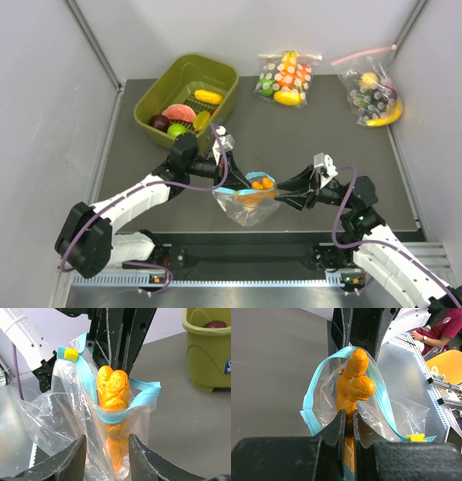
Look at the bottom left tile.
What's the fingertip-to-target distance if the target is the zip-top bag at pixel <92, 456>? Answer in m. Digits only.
0.037
